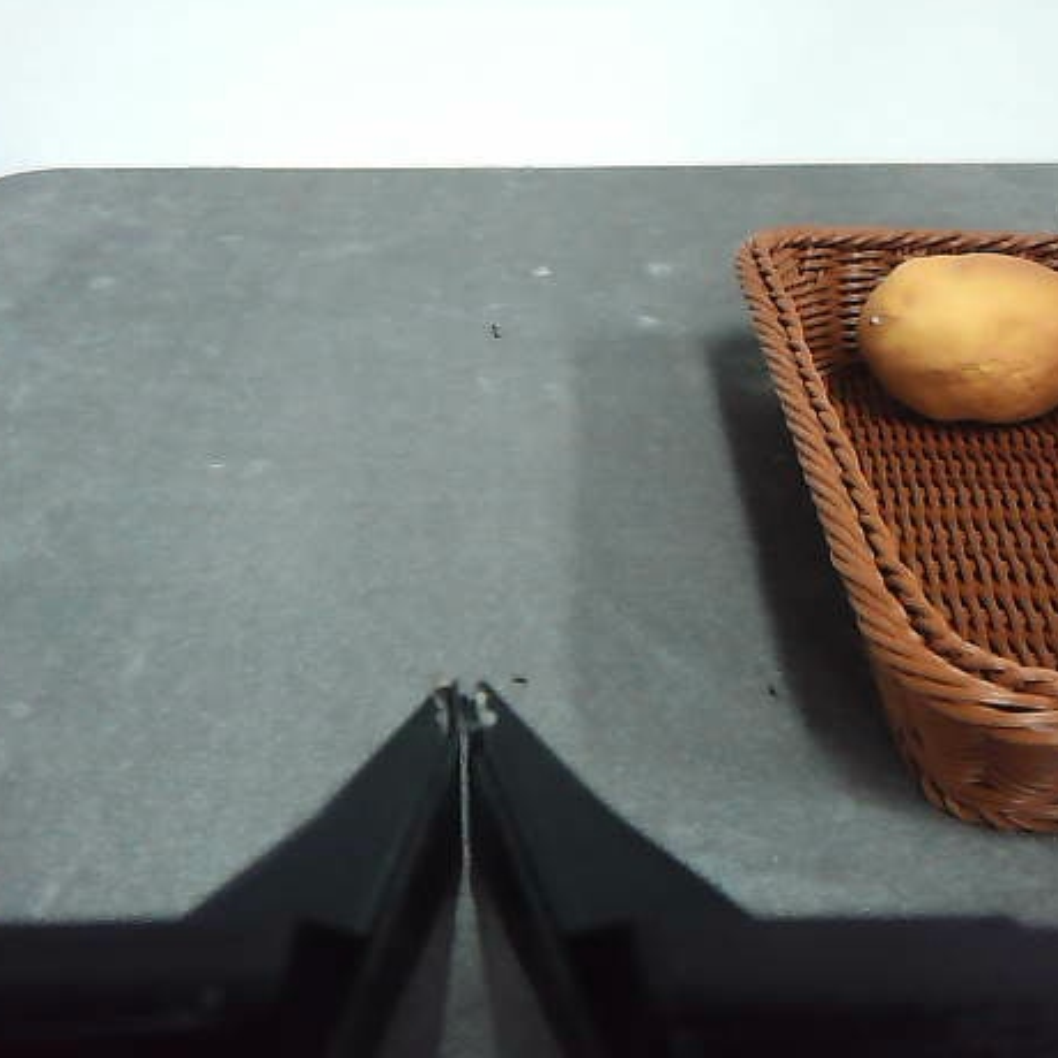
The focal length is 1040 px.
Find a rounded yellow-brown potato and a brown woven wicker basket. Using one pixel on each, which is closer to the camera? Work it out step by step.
Rounded yellow-brown potato: at (969, 334), depth: about 36.3 cm
Brown woven wicker basket: at (1006, 557), depth: about 33.0 cm
Compare the depths: 33.0 < 36.3
Closer: brown woven wicker basket
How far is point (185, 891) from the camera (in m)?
0.245
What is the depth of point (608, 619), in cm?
32.4
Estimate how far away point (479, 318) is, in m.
0.514
